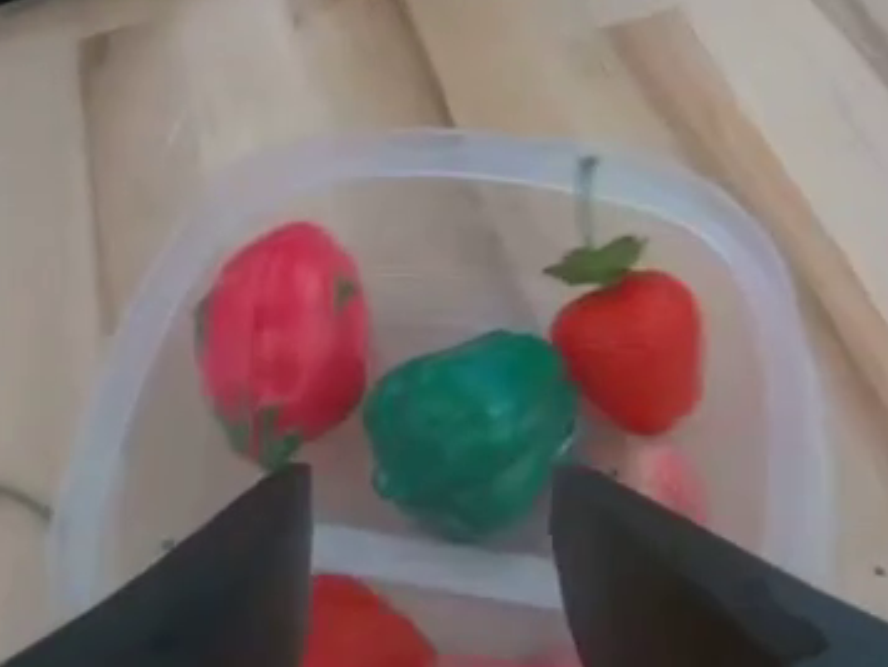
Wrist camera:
(1) I need to know which of the strawberry at (630,329) and the tupperware is closer to the gripper fingertips. Use a full sentence.
Solution: Considering the strawberry at (630,329) and the tupperware, the one nearest the gripper tips turns out to be the strawberry.
(2) How much reach is still needed along the approach axis to get level with the produce at (282,309)? Use a full sentence.
Solution: Moving straight along its axis, the tool tip reaches the level of the produce at (282,309) after 10.3 centimetres.
(3) Gripper pointing at the produce at (282,309) with under 2 centimetres of offset from its axis? Write 1 for yes and 0 for no.
Solution: 0
